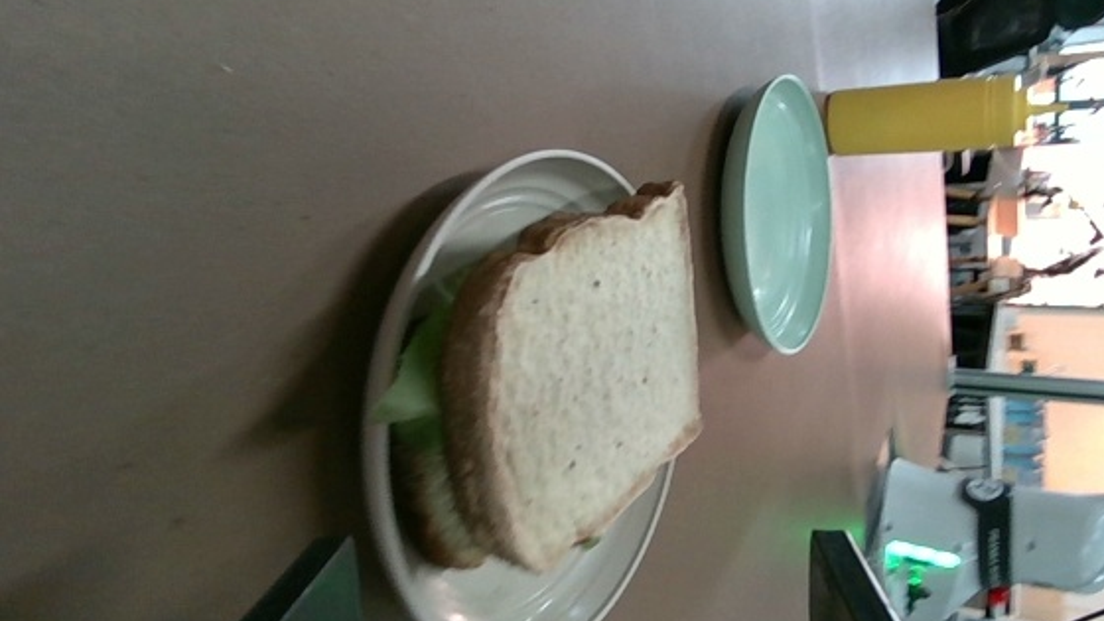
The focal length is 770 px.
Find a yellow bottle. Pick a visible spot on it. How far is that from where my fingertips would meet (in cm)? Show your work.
Where the fingertips would meet: pixel (589, 549), depth ≈ 16.4 cm
Yellow bottle: pixel (953, 113), depth ≈ 64.8 cm
Ahead = object depth - fingertip depth = 64.8 - 16.4 = 48.4 cm
Right of the fingertips ≈ 27.9 cm
Down from the fingertips ≈ -18.8 cm
Straight-line distance = √(ahead² + right² + down²) = √(48.4² + 27.9² + (-18.8)²) = 58.9 cm
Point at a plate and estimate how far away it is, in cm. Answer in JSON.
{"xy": [501, 618], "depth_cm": 28.7}
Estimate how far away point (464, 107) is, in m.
0.287
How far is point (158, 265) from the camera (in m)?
0.189
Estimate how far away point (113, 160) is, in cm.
18.0
